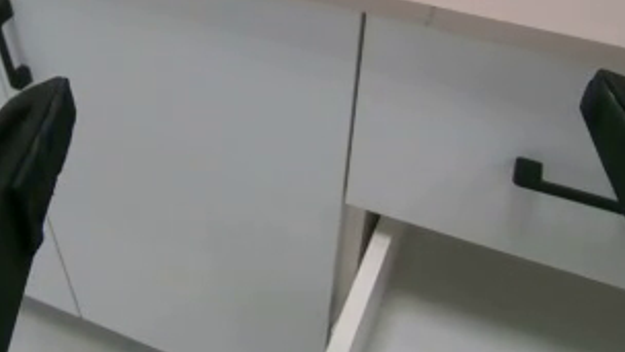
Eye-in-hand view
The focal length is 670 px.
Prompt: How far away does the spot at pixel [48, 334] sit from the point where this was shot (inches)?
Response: 41.7 inches

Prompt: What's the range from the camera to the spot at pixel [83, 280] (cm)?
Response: 89.6 centimeters

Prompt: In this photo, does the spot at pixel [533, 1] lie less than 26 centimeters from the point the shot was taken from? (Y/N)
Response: N

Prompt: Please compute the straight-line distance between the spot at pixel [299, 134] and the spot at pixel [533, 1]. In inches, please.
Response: 8.9 inches

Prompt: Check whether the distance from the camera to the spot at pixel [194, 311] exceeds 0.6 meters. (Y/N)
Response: Y

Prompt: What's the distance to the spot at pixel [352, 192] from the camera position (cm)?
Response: 62.2 centimeters

